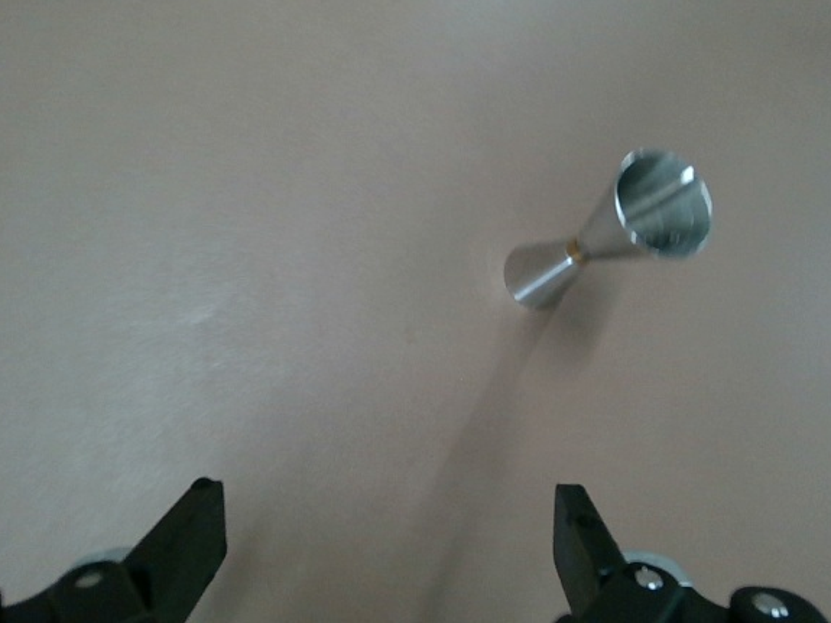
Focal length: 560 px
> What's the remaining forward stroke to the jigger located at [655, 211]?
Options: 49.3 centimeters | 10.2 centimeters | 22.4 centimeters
10.2 centimeters
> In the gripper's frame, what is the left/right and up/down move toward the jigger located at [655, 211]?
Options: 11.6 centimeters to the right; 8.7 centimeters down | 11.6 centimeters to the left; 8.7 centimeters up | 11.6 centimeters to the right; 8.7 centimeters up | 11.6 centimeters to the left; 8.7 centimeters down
11.6 centimeters to the right; 8.7 centimeters up
